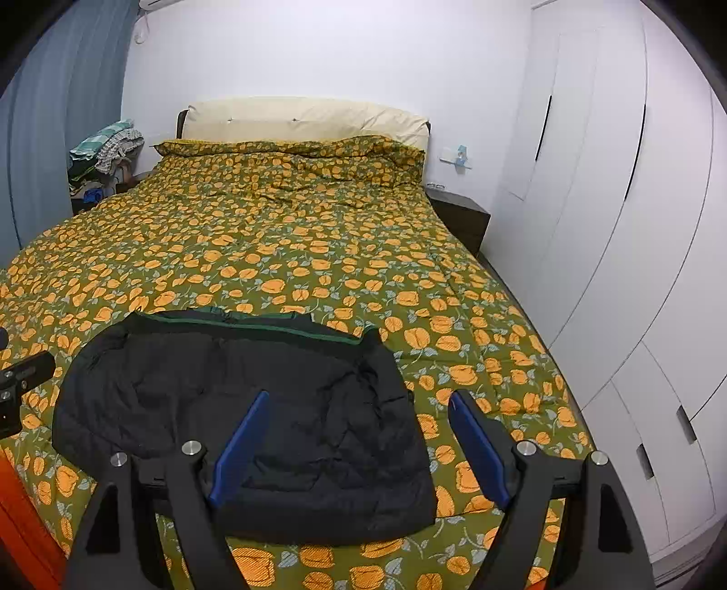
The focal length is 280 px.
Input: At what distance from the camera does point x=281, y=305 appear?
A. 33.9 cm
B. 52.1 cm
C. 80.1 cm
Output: B.
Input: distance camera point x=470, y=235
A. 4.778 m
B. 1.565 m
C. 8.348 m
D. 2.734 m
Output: B.
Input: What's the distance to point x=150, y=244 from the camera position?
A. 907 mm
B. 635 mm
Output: B.
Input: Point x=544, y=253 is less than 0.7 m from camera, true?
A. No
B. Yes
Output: A.
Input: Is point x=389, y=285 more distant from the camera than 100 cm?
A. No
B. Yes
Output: A.
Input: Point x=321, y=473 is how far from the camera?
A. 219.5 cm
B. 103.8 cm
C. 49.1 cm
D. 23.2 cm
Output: D.
